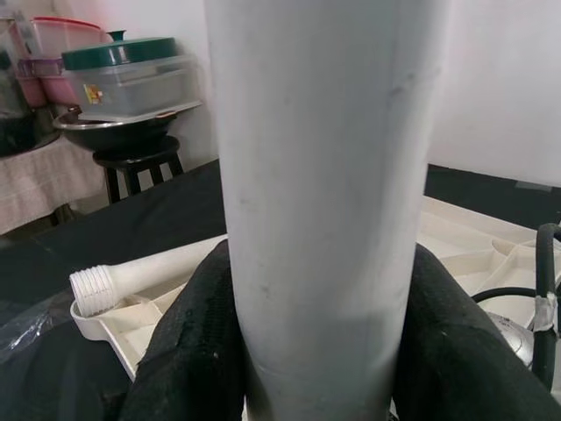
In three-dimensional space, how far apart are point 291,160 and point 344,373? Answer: About 37 millimetres.
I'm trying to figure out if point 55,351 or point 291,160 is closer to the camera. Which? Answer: Point 291,160.
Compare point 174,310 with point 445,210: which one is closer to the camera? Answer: Point 174,310.
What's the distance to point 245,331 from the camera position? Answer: About 63 millimetres.
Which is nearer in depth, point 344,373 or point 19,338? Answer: Point 344,373.
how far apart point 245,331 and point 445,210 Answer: About 494 millimetres.
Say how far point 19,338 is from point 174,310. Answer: About 422 millimetres.
